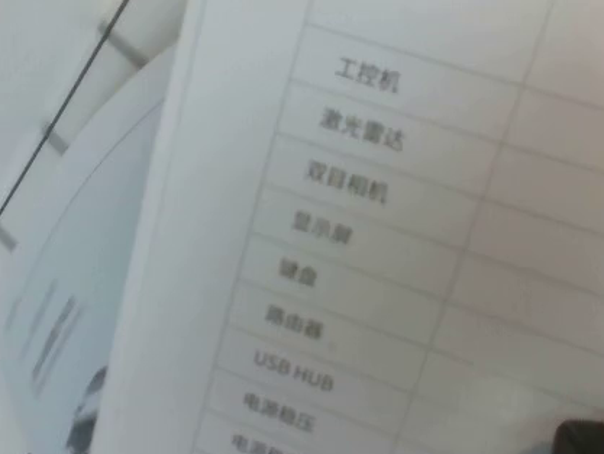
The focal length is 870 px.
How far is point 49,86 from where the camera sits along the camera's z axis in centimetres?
32.5

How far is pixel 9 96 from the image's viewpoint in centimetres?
31.6

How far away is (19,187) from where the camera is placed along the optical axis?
0.348m

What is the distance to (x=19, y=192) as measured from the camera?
34.9 cm
